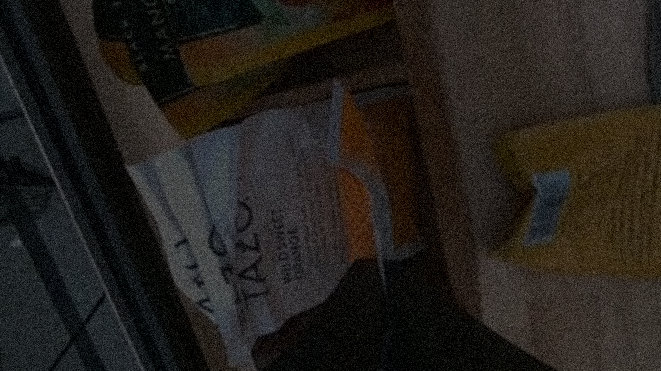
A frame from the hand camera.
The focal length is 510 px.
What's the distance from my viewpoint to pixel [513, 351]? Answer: 6.5 centimetres
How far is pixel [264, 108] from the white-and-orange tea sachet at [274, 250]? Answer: 4.0 centimetres
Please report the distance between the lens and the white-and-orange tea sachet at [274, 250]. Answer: 14.4 centimetres
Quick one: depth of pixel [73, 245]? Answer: 131.2 centimetres
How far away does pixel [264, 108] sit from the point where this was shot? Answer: 14.4 centimetres
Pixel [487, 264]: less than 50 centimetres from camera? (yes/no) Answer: yes
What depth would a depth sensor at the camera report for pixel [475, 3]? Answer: 17.0 centimetres
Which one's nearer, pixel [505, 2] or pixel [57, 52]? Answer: pixel [505, 2]
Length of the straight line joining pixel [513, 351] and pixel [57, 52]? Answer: 20.5 centimetres
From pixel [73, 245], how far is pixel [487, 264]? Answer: 133.2 centimetres
